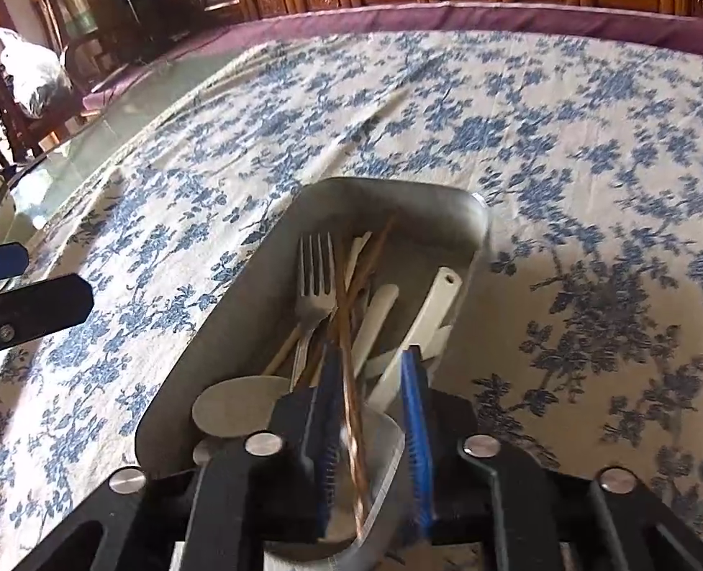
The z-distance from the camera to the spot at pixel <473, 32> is 54.3 cm.
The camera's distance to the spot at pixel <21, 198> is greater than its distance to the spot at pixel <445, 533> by 52.4 cm.
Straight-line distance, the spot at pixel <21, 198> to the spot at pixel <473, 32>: 77.5 cm.
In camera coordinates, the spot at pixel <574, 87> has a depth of 39.3 cm.
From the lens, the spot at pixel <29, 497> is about 23.0 cm away.
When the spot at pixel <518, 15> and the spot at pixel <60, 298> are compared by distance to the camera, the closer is the spot at pixel <60, 298>.
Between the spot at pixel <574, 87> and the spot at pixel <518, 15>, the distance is 65.8 cm.
